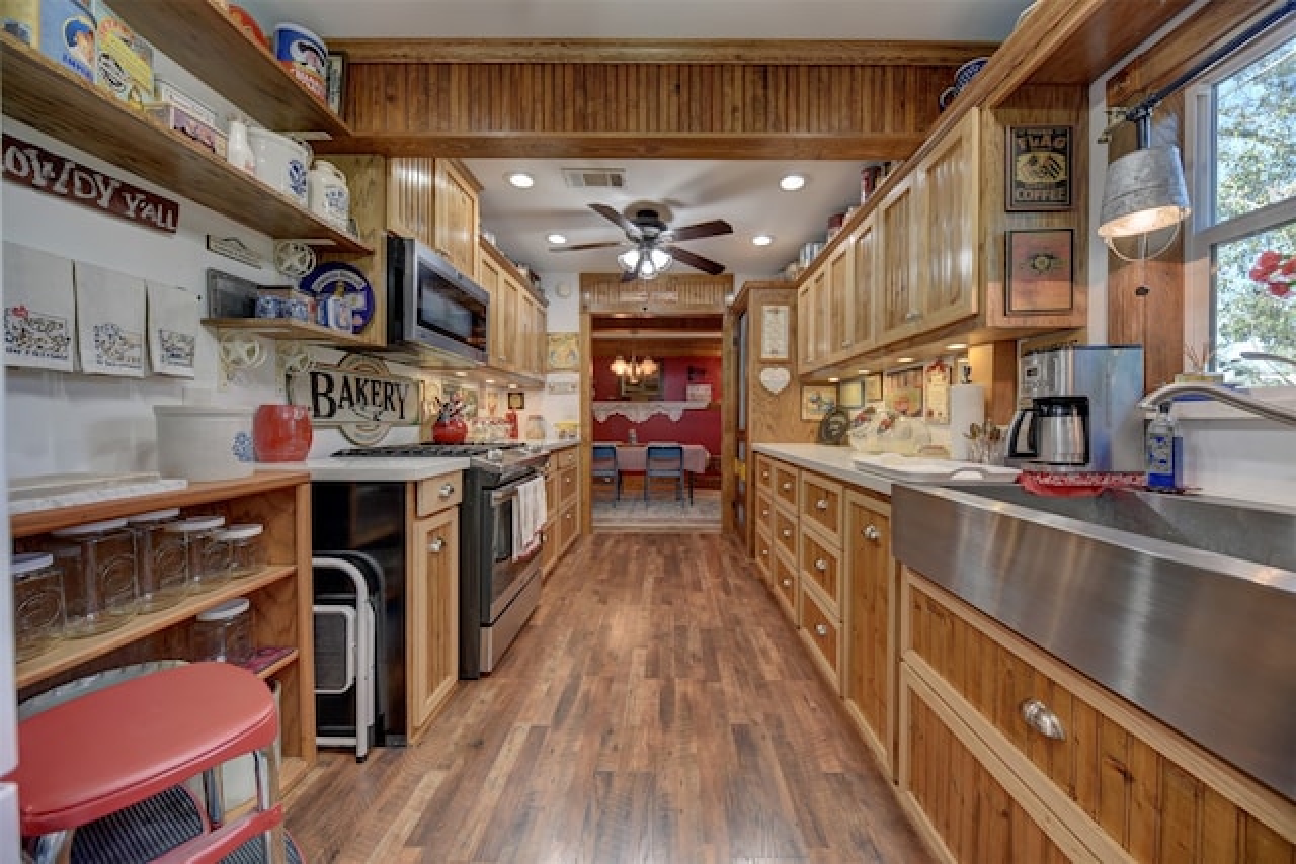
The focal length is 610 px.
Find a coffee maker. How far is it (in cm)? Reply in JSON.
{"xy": [1078, 409], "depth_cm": 150.9}
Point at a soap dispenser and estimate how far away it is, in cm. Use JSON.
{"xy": [1165, 452], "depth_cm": 138.2}
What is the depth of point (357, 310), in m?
2.032
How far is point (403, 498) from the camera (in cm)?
174.0
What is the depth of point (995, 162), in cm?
168.1
